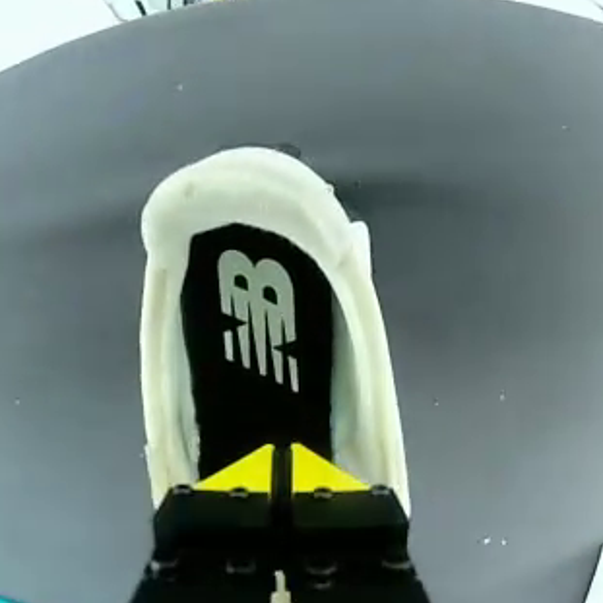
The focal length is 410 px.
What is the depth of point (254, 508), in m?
0.078
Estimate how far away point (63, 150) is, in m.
0.200
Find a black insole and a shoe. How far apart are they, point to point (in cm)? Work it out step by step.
Black insole: pixel (256, 297), depth ≈ 14.5 cm
Shoe: pixel (260, 336), depth ≈ 14.7 cm
Difference across the image ≈ 1.4 cm
Depth difference = 14.7 - 14.5 = 0.2 cm
Straight-line distance = √(difference across the image² + depth difference²) = √(1.4² + 0.2²) = 1.4 cm
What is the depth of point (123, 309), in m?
0.202
